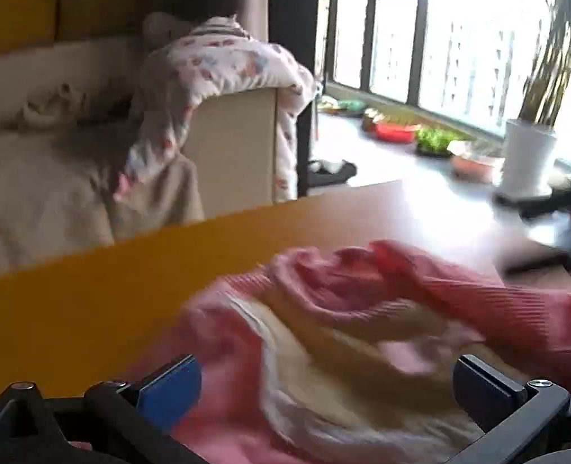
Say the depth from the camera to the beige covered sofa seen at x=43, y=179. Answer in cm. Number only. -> 81.7
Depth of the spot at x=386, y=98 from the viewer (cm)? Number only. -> 315.9
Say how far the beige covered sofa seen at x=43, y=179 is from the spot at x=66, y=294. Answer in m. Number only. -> 0.632
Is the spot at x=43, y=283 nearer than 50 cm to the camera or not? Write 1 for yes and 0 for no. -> 1
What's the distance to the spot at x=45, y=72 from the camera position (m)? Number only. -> 1.166
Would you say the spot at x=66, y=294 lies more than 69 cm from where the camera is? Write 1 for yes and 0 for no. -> 0
